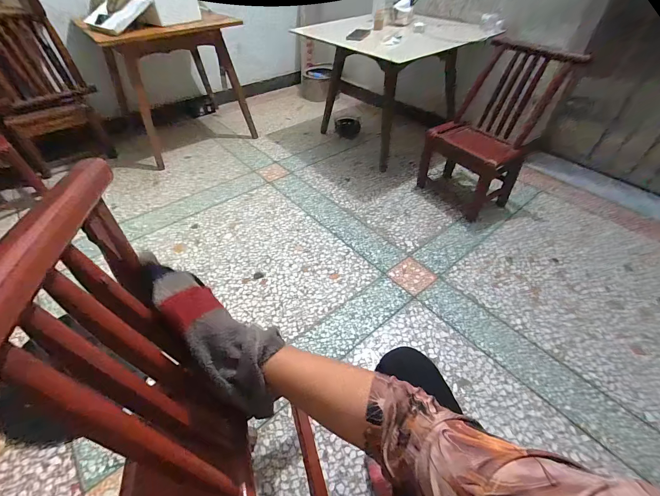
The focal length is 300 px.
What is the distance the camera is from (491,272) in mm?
1181

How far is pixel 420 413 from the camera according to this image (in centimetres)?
31.7

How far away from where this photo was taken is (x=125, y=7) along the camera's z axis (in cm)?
137.2

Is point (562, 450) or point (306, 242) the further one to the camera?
point (306, 242)

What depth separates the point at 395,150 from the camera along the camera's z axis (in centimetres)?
161.3

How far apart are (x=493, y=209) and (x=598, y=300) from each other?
0.513 m

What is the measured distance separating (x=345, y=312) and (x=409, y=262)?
1.163 ft

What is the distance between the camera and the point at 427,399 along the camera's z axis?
1.133 ft

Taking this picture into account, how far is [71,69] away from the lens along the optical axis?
1.681m

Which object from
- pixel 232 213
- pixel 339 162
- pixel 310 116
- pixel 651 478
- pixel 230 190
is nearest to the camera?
pixel 651 478

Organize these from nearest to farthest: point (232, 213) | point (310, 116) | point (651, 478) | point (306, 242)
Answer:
point (651, 478) → point (306, 242) → point (232, 213) → point (310, 116)

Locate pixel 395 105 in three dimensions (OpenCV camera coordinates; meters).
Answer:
(0.332, -0.724, 1.549)

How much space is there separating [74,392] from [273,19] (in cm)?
271.0

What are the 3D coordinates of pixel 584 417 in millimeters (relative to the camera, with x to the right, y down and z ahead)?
(726, 483, 867)

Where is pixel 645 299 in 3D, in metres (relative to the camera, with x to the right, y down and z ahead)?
(1.230, 0.200, 1.184)

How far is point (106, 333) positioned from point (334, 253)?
39.31 inches

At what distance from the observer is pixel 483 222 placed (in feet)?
4.421

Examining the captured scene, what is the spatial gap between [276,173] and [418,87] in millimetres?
885

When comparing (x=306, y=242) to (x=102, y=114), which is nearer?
(x=306, y=242)

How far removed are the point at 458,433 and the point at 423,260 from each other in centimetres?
100.7

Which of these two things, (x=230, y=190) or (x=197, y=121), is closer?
(x=230, y=190)

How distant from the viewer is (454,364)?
3.105ft

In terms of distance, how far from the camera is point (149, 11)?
1.386 meters
